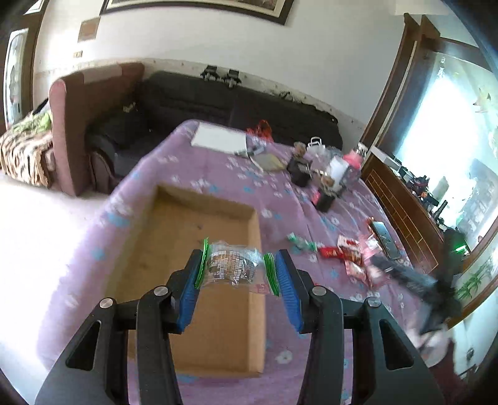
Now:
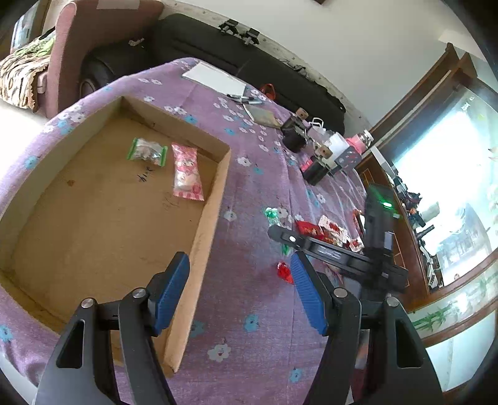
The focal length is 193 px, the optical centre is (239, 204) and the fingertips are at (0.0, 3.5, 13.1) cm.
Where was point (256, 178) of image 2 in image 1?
[279, 225]
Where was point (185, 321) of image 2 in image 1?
[258, 338]
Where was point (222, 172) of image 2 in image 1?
[254, 231]
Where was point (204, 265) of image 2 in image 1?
[263, 300]
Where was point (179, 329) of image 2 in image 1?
[255, 344]
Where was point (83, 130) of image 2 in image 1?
[137, 222]
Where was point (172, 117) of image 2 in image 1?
[201, 194]
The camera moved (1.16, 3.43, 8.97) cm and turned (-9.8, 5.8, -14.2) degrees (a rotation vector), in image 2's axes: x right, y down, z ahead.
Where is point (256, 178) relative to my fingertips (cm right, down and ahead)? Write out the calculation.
In image 1: (279, 225)
Lens distortion: small
Without the rotation = (279, 225) rotated by (9.8, -5.8, 14.2) degrees = (257, 199)
Shift in y = 199 - 178 = 21 px
Pixels from centre = 199 - 204 = -5 px
Depth = (focal length * move down - pixels from centre * move ahead) / shift = (193 * 3.43 - (-5) * 8.97) / 21 = (661.99 - (-44.85)) / 21 = 706.84 / 21 = 33.7 cm
Right of the camera = (x - centre x) * depth / focal length = (256 - 239) * 33.7 / 193 = 3.0 cm
Down from the camera = (y - centre y) * depth / focal length = (178 - 204) * 33.7 / 193 = -4.5 cm
Offset = (right, down, depth) - fingertips = (3.0, -4.5, 33.7) - (0.0, 3.5, 13.1) = (3.0, -8.0, 20.6) cm
Between the fingers? no
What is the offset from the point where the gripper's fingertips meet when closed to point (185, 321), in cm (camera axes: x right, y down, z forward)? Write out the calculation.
In image 1: (258, 338)
Lens distortion: too large to triangulate
Depth by eye: about 13.8 cm
Right of the camera: about -4.7 cm
Down from the camera: about 9.9 cm
Offset = (right, down, depth) - fingertips = (-4.7, 9.9, 13.8) - (0.0, 3.5, 13.1) = (-4.7, 6.4, 0.7) cm
Between the fingers? no
